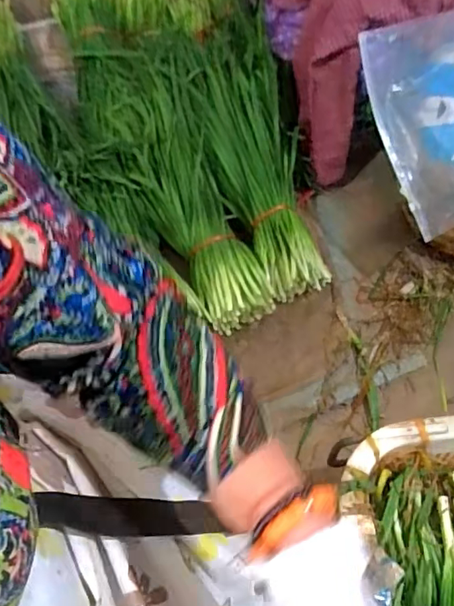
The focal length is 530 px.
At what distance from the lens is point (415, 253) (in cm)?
101.5

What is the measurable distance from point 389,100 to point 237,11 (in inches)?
19.34

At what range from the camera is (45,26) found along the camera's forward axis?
1420 mm

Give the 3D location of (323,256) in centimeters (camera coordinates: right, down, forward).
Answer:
(19.2, -7.8, 104.1)

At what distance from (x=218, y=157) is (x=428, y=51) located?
0.399 m

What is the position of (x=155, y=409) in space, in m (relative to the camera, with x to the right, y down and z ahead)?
(-0.035, 0.057, 0.272)

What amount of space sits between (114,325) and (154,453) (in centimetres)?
7.8

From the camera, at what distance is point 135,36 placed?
1271 millimetres

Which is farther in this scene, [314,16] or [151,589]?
[314,16]

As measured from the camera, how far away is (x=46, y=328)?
231 mm

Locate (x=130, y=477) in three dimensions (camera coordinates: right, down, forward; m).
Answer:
(-0.071, 0.132, 0.390)

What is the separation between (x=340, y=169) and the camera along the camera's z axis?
42.45 inches

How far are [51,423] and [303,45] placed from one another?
84.2cm

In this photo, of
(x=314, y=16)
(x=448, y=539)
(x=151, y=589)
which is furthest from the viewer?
(x=314, y=16)

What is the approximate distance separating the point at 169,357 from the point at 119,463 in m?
0.152

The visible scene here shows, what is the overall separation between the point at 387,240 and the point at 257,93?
1.180ft

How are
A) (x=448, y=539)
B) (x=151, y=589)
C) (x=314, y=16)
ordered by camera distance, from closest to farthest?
(x=151, y=589)
(x=448, y=539)
(x=314, y=16)

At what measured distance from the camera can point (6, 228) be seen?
19.9 centimetres

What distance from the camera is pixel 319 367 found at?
889mm

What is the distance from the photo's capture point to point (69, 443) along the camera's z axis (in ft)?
1.210

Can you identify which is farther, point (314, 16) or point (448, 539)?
point (314, 16)

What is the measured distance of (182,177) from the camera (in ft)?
3.627
